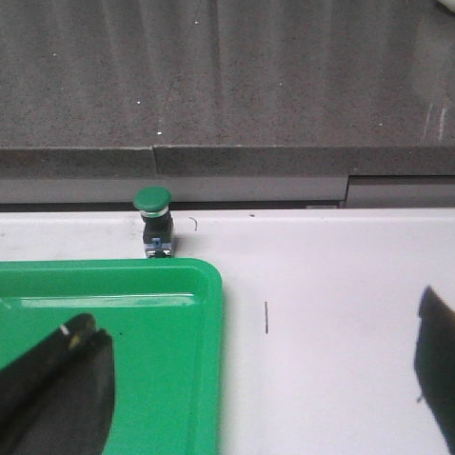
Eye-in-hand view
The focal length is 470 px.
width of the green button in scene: 0.037 m.
